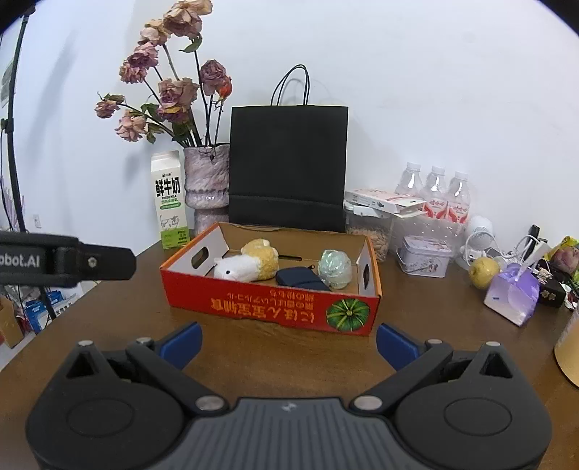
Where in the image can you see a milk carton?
(170, 200)

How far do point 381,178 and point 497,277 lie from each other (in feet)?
1.146

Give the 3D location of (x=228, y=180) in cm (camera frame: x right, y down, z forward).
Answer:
(-14.4, -18.6, 59.4)

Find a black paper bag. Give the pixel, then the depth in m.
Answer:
[287, 166], 0.527 m

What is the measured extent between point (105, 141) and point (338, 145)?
806 millimetres

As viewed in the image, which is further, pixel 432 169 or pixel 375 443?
pixel 432 169

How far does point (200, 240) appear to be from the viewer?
19.80 inches

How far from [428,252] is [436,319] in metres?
0.165

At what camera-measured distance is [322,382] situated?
296mm

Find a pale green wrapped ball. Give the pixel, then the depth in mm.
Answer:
(334, 267), 457 mm

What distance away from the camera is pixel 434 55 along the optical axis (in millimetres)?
421

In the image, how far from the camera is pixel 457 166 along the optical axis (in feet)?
1.738

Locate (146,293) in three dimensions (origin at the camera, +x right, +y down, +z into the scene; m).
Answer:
(-0.266, 0.061, 0.444)

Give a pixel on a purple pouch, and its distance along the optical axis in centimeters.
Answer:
[512,294], 36.9 centimeters

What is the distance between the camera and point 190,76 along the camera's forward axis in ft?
1.883

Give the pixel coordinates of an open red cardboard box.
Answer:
[253, 300]

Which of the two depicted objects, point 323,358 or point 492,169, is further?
point 492,169

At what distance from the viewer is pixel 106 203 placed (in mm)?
827

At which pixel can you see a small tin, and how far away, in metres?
(425, 256), 0.512 metres

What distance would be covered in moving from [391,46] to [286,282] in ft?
1.913

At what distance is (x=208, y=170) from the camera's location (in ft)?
1.836

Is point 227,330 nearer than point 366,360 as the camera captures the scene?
No

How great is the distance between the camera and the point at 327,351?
0.343m
